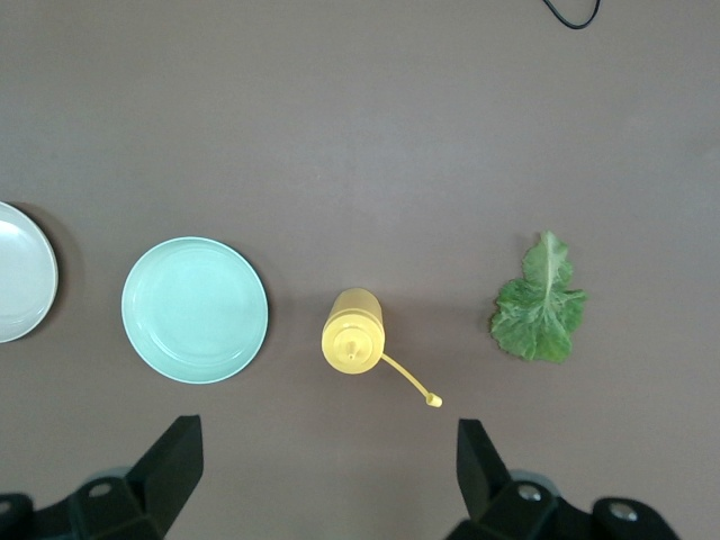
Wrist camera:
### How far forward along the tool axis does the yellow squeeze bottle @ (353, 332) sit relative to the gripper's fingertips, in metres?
~0.255 metres

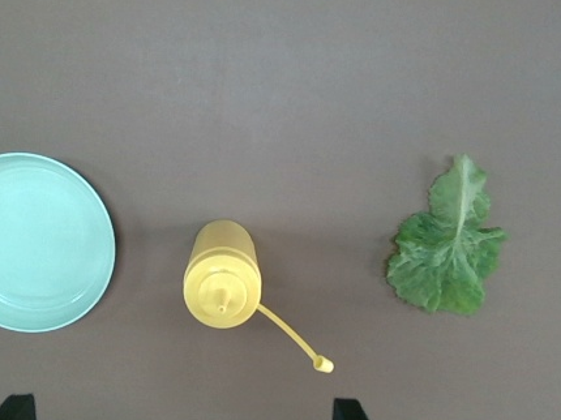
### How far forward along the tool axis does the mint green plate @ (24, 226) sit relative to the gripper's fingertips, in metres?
~0.400 metres

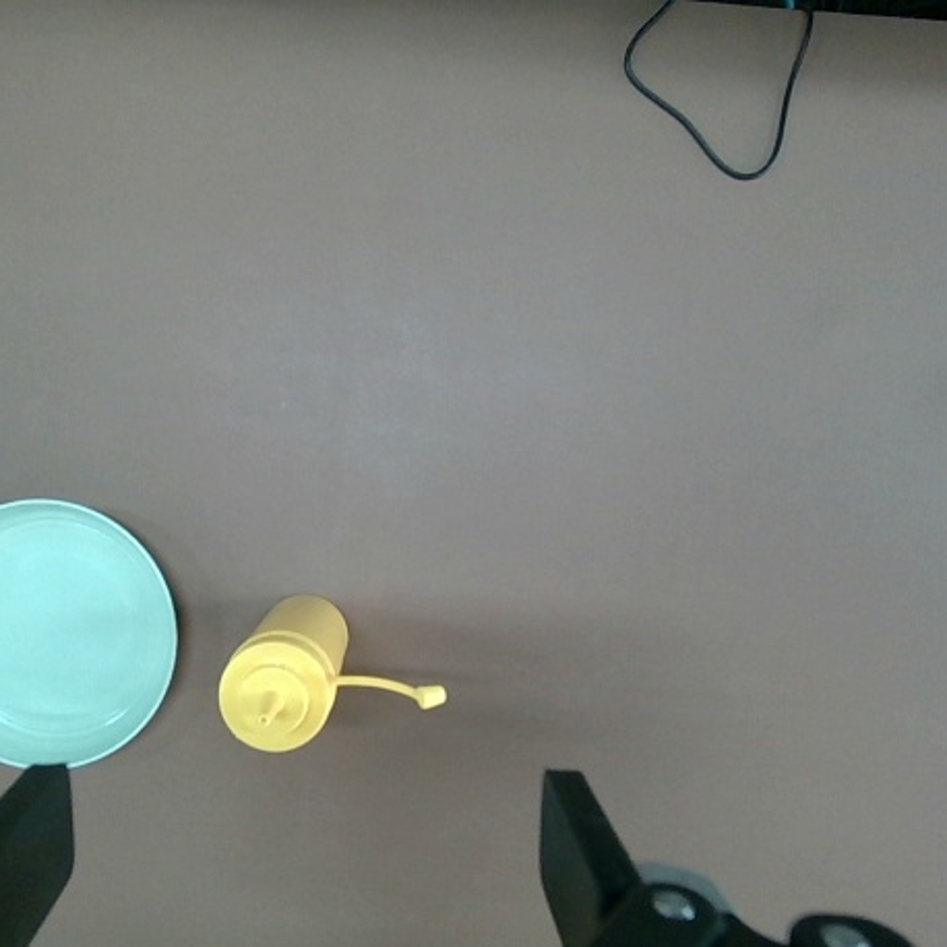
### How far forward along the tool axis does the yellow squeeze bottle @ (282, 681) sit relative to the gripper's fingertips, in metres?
~0.256 metres

